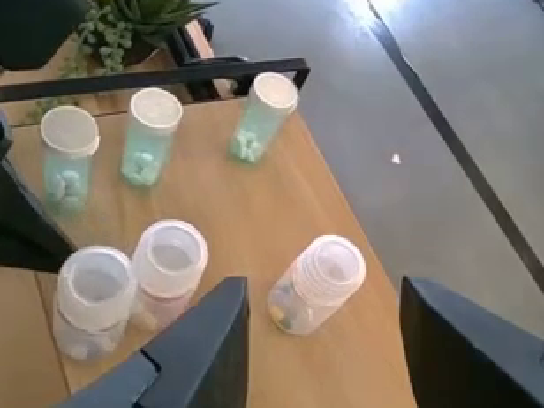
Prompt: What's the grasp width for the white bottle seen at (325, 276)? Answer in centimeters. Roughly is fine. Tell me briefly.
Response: The white bottle seen at (325, 276) is roughly 3 centimeters across.

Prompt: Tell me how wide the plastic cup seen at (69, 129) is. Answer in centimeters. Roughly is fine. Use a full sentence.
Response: The breadth of the plastic cup seen at (69, 129) is about 2 centimeters.

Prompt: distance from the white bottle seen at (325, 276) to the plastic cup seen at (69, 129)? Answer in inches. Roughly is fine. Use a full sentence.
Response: From the white bottle seen at (325, 276) to the plastic cup seen at (69, 129) it is 5 inches.

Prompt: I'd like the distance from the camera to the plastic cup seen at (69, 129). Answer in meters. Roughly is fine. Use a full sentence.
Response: Looking through the camera, the plastic cup seen at (69, 129) is about 0.27 meters away.

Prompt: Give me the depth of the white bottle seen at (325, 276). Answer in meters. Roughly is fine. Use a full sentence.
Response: The distance from the camera to the white bottle seen at (325, 276) is 0.28 meters.

